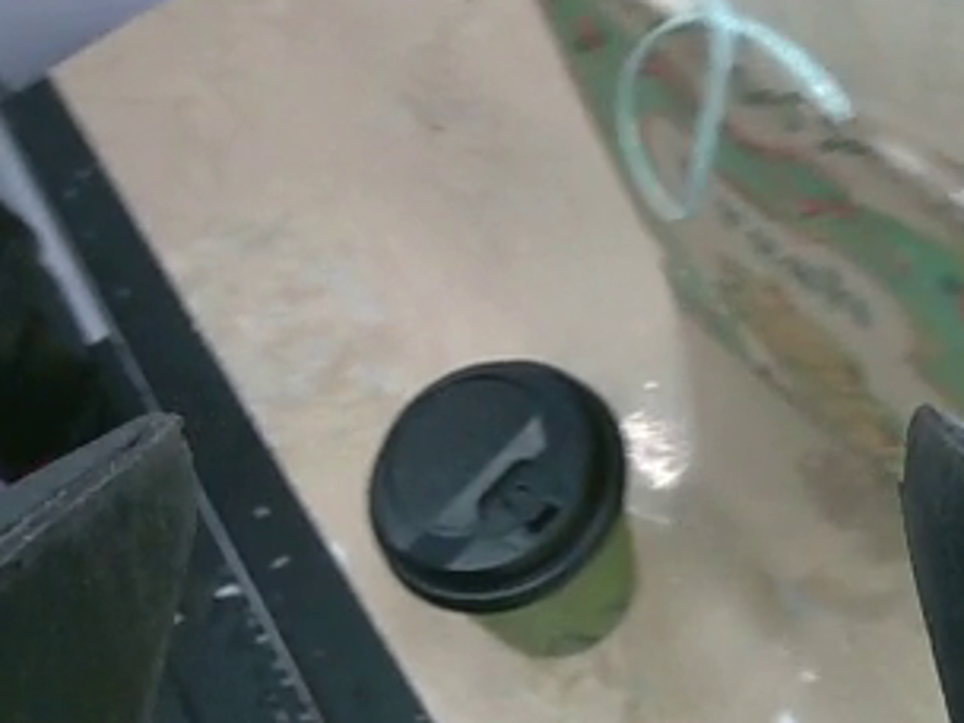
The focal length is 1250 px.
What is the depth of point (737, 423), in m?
0.54
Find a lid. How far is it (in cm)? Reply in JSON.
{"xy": [499, 483], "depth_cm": 41.2}
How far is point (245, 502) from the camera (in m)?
0.57
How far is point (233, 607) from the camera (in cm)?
53.8
